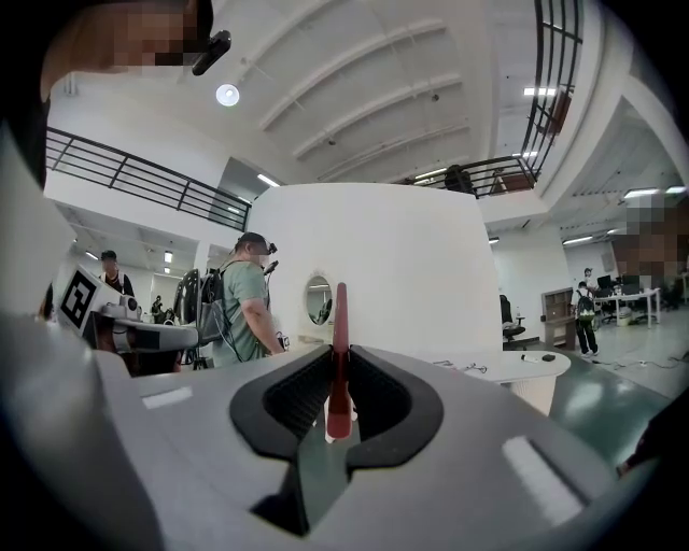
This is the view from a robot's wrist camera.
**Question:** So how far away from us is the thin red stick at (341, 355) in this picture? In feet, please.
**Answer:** 0.3

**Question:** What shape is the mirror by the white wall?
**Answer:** Oval

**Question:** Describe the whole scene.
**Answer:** A gripper with black jaws holds a thin red object upright in a large indoor space with white walls and a high ceiling. A man in a green shirt and dark cap stands on the left near a white partition, with other people farther back. Black railings run along an upper level, and there are desks and equipment on the right.

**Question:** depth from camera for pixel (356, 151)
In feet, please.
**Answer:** 15.5

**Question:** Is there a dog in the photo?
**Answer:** No, there isn't one.

